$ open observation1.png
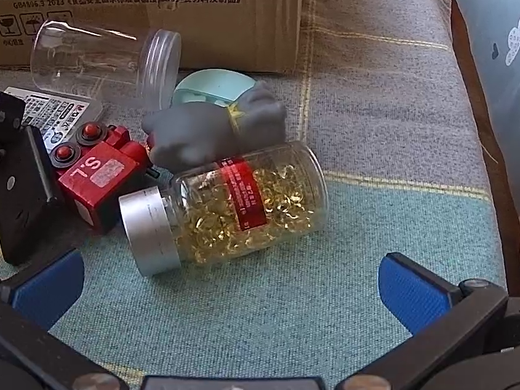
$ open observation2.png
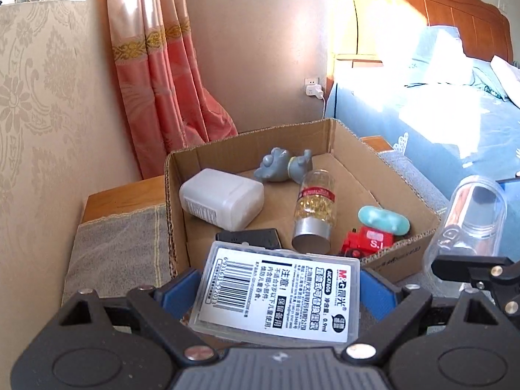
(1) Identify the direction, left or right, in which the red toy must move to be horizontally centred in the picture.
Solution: left
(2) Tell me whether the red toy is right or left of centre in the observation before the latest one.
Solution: left
